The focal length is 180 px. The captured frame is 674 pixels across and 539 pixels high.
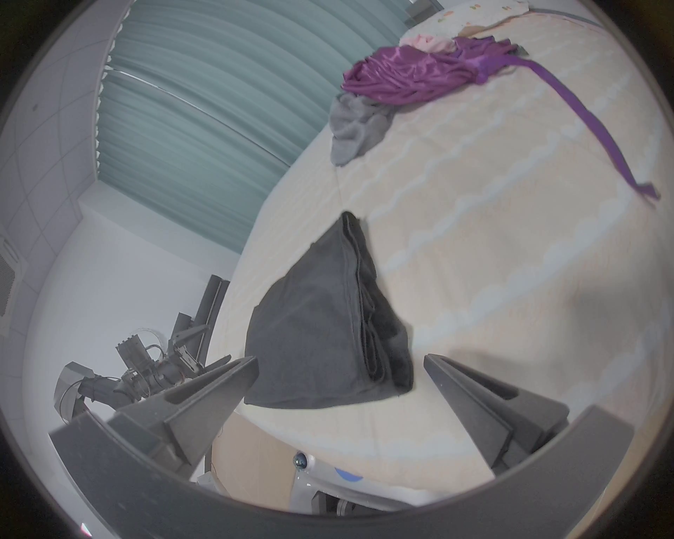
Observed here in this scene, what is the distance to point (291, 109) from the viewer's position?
1135 mm

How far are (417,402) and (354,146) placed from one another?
40.4cm

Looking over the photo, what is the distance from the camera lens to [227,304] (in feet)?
2.639

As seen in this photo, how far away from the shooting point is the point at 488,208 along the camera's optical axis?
113mm

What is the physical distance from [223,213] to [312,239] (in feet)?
7.305

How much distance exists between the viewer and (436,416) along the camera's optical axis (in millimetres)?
86

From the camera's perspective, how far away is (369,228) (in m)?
0.219

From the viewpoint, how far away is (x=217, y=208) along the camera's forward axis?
6.262 feet

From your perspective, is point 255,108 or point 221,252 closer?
point 255,108

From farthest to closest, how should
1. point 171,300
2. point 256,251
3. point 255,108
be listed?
point 171,300 → point 255,108 → point 256,251

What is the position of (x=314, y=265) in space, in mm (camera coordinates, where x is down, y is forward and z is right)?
(-6, 239, -29)

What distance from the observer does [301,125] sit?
1248 mm

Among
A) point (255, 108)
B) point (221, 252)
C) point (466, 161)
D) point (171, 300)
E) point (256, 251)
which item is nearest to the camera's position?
point (466, 161)

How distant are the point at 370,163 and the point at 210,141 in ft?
6.169

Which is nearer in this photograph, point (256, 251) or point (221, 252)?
point (256, 251)

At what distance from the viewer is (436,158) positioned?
0.570ft

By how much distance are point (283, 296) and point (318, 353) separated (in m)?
0.137

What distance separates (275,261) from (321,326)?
1.071ft

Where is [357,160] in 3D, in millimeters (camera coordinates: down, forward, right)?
(-222, 334, 43)

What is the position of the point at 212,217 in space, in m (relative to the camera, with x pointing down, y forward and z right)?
(-0.669, 2.013, -1.603)

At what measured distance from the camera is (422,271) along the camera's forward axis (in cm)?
14.2

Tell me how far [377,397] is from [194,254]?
2790 mm

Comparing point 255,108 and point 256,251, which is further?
point 255,108
